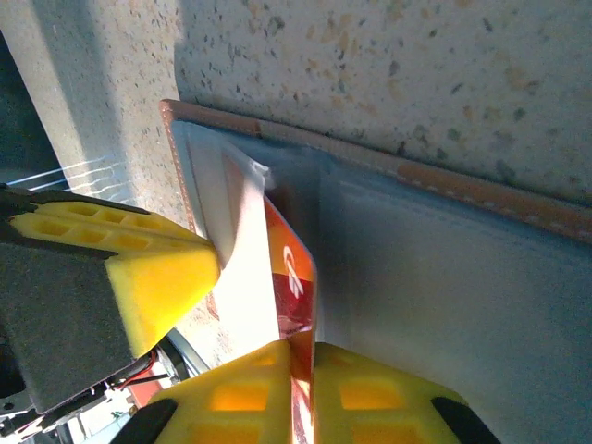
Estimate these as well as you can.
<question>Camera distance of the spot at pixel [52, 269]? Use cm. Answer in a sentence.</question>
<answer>The depth of the spot at pixel [52, 269] is 10 cm.</answer>
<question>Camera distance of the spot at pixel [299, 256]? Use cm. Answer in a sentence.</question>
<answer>The depth of the spot at pixel [299, 256] is 8 cm.</answer>
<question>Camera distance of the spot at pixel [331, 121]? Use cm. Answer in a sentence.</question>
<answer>The depth of the spot at pixel [331, 121] is 8 cm.</answer>
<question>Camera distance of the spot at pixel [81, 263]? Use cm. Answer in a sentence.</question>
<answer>The depth of the spot at pixel [81, 263] is 10 cm.</answer>
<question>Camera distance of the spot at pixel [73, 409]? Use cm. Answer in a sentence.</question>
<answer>The depth of the spot at pixel [73, 409] is 36 cm.</answer>
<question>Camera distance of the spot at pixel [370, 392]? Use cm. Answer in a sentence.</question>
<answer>The depth of the spot at pixel [370, 392] is 7 cm.</answer>
